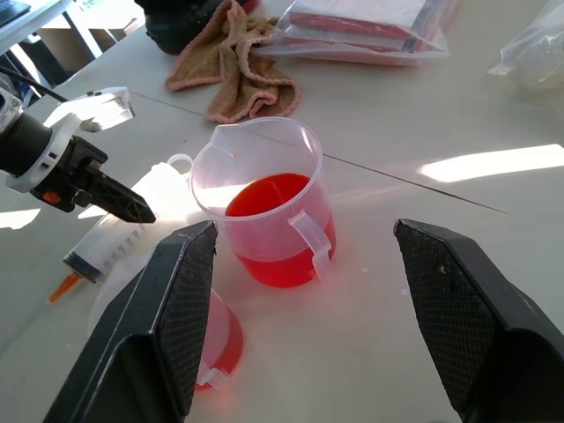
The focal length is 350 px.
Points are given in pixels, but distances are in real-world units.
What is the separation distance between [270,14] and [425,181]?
0.44m

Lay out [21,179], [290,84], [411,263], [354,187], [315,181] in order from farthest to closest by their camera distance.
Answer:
[290,84] > [354,187] > [21,179] > [315,181] > [411,263]

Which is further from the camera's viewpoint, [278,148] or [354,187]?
[354,187]

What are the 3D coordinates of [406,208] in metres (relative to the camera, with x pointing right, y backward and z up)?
(0.115, -0.309, 0.001)

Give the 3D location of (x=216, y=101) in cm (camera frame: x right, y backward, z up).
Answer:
(-8.2, -46.2, 14.5)

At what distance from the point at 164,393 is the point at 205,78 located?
1.654ft

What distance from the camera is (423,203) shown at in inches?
12.12

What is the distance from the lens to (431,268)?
0.08m

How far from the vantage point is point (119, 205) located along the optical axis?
0.31 metres

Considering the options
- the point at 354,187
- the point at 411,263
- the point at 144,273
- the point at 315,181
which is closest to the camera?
the point at 144,273

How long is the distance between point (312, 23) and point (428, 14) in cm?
13.8

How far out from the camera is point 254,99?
1.366 feet

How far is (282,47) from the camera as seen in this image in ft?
1.52

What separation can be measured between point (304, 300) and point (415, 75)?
1.019ft

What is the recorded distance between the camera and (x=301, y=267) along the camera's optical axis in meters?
0.26

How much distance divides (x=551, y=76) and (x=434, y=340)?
1.205 ft

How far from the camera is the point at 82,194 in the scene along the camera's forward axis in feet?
0.94

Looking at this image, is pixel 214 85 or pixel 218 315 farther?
pixel 214 85

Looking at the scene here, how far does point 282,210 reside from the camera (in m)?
0.20

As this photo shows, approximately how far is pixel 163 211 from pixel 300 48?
27.4cm

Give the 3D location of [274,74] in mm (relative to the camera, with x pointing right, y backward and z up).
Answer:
(-5, -465, 182)

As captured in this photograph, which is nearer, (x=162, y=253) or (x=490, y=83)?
(x=162, y=253)

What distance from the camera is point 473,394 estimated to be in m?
0.07
